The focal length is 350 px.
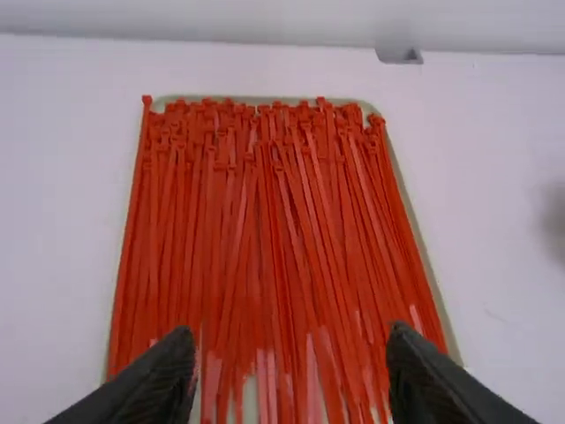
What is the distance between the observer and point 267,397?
0.240 metres

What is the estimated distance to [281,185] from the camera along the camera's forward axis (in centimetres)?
32.4

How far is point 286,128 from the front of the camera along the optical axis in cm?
36.9

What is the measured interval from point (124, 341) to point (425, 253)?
25.8 centimetres

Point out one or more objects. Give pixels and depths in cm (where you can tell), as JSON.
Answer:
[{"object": "white table", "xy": [71, 221], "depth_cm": 29.3}, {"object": "red cable ties", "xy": [264, 238]}, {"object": "pale tray", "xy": [423, 251], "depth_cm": 31.5}, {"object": "small grey bracket", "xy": [399, 55], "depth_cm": 50.4}]

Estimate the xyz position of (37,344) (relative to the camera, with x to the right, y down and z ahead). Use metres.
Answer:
(-0.179, 0.091, 0.242)

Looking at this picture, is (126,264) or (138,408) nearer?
(138,408)

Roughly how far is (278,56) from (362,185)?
228 millimetres

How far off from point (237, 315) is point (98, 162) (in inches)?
7.95

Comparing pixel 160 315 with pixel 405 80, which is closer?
pixel 160 315

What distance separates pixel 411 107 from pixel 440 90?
6.3cm

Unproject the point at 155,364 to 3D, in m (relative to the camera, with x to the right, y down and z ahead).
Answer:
(-0.027, 0.030, 0.069)

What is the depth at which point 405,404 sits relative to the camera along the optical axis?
0.082 meters

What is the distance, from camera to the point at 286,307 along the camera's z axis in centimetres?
27.2

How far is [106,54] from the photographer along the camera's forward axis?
41.1 cm

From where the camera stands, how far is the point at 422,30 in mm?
489

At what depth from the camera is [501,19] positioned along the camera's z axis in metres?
0.491

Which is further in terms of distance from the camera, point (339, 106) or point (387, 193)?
point (339, 106)
